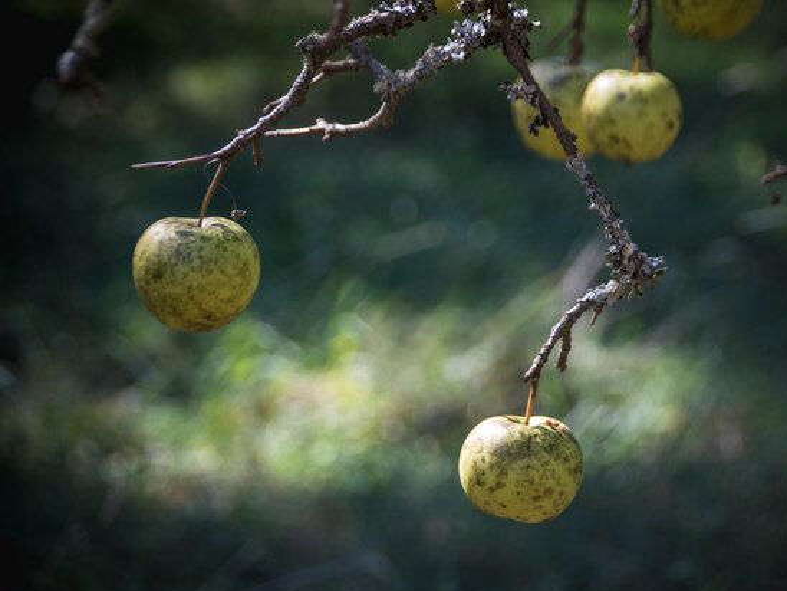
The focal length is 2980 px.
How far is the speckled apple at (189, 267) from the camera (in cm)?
144.4
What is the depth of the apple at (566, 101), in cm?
163.0
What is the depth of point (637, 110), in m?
1.595
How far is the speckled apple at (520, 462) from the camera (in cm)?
145.0
